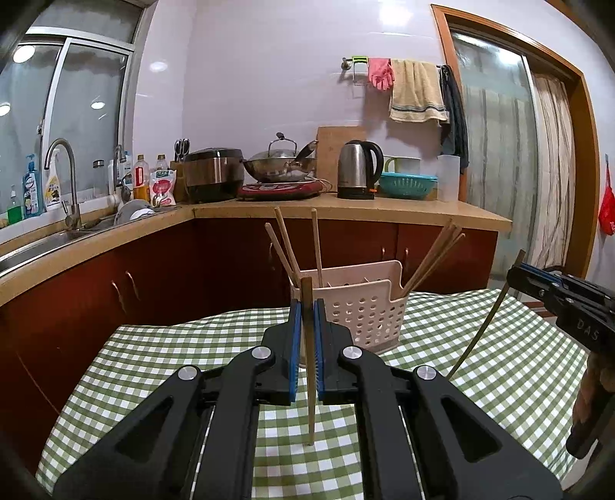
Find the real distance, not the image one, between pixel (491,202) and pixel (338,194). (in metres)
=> 1.208 metres
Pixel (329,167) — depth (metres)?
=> 1.171 metres
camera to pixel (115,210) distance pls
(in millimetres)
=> 856 millimetres
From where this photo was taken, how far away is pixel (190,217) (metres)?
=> 0.807 metres
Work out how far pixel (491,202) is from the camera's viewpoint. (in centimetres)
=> 126.8 centimetres
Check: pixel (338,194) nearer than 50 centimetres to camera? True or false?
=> false
